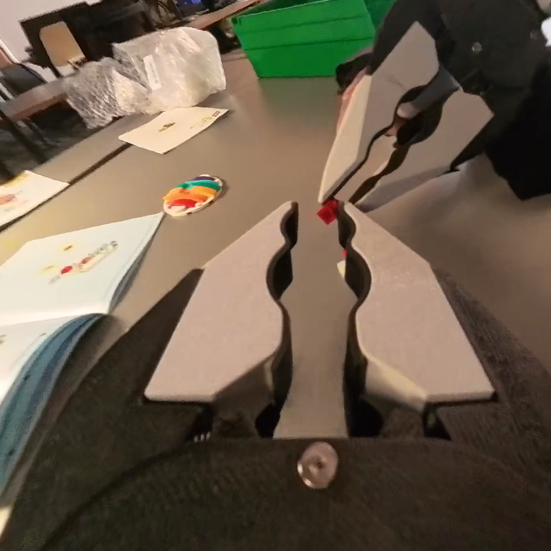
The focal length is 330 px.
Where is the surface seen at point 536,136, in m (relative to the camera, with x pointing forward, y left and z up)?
(0.196, -0.183, 0.097)

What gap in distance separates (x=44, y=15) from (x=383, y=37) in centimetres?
273.6

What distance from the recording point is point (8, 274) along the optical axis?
1.206 feet

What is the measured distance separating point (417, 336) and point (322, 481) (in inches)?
1.38

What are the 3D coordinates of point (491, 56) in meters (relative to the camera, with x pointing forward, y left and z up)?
(0.147, -0.114, 0.115)

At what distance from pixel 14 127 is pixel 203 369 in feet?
7.54

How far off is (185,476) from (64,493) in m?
0.02

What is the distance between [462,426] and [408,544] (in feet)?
0.07

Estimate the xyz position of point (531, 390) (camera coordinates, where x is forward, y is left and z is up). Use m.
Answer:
(0.061, -0.050, -0.022)

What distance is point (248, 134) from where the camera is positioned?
0.43 metres

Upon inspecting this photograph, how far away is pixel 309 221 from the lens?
0.27 meters

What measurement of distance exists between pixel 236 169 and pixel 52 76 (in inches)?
221.59

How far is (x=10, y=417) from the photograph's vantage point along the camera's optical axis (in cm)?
21.9

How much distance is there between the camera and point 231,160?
395 millimetres

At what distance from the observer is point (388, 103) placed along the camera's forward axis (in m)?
0.14

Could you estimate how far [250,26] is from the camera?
0.51m

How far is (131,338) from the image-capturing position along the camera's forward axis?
8.2 centimetres

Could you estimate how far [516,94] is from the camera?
155mm
